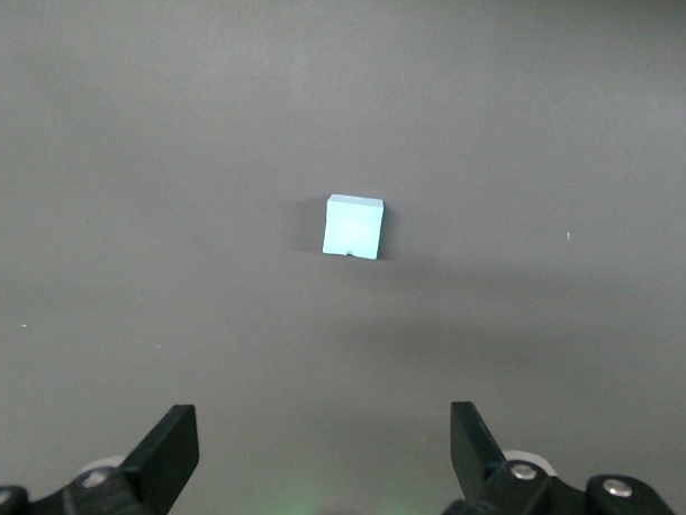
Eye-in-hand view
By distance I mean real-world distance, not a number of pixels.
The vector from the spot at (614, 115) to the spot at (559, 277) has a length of 0.19 m.
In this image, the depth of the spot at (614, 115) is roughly 0.48 m.
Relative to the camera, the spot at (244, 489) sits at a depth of 0.64 m.
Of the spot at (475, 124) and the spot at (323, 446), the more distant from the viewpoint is the spot at (323, 446).
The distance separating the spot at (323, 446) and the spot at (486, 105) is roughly 0.50 m.
